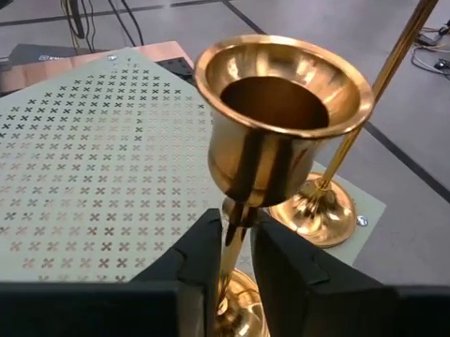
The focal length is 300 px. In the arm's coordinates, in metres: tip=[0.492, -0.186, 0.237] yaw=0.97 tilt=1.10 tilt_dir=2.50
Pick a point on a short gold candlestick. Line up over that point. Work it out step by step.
Short gold candlestick: at (283, 103)
Where the gripper would land: (213, 309)
Offset right in the image ≈ 0.007 m
Offset up in the image ≈ 0.012 m
Image right, in the arm's axes = (cos(yaw), sin(yaw)) = (cos(0.97), sin(0.97)) = (0.565, 0.825)
Image up, in the arm's axes = (-sin(yaw), cos(yaw)) = (-0.825, 0.565)
Move = offset right × image right + offset up × image up = 0.007 × (0.565, 0.825) + 0.012 × (-0.825, 0.565) = (-0.006, 0.013) m
Target = tip + move = (0.492, -0.186) + (-0.006, 0.013) = (0.486, -0.173) m
Distance to move = √((-0.006)² + 0.013²) = 0.014 m
Lined up before the move (within 0.02 m)? 0.014 < 0.02, so yes
